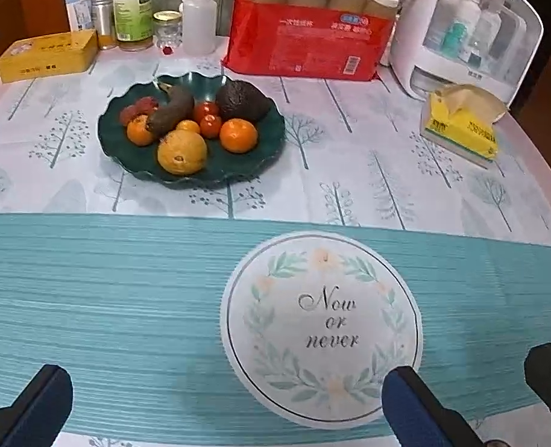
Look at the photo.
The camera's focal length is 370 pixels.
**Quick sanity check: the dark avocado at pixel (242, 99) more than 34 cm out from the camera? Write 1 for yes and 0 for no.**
1

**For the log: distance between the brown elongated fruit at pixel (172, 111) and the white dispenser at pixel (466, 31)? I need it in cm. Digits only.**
60.1

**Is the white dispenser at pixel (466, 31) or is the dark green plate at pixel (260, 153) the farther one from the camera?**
white dispenser

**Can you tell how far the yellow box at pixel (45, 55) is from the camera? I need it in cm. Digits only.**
51.7

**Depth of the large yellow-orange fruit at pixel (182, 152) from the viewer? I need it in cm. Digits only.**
38.8

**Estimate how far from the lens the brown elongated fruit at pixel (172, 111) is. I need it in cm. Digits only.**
42.4

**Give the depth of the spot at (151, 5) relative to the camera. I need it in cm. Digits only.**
58.4

